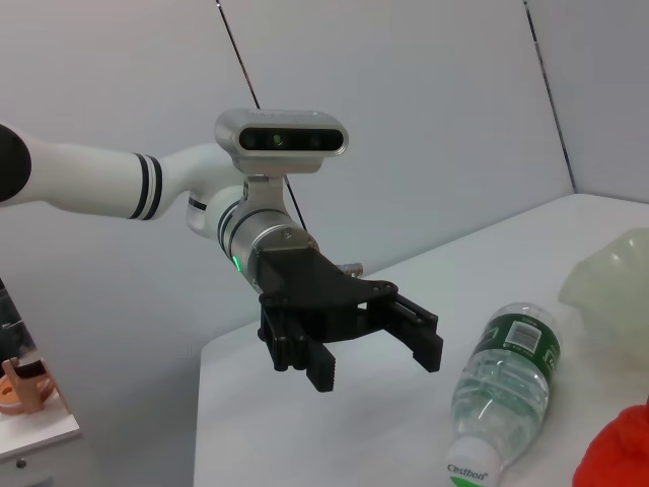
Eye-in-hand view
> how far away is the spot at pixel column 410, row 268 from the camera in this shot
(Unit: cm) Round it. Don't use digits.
Eighty-seven centimetres
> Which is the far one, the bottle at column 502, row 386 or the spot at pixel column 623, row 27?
The spot at pixel column 623, row 27
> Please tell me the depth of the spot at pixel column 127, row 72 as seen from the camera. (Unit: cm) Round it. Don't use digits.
Eighty-one centimetres
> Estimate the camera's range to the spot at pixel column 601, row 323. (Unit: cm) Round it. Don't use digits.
Forty-nine centimetres
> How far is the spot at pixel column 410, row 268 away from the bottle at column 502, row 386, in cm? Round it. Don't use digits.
Forty-six centimetres
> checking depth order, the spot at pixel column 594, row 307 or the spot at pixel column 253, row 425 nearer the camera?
The spot at pixel column 594, row 307
